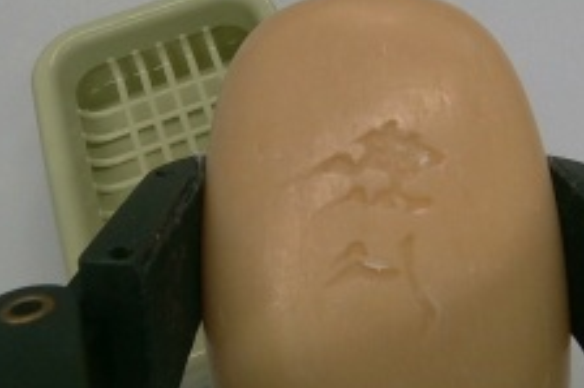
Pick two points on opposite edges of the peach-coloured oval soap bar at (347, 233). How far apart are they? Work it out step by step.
Real size ≈ 5.1 cm
Endpoints: (207, 233), (559, 233)
Size in pixels = 559 - 207 = 352 px
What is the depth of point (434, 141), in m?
0.08
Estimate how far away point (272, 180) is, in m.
0.08
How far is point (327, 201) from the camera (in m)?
0.08
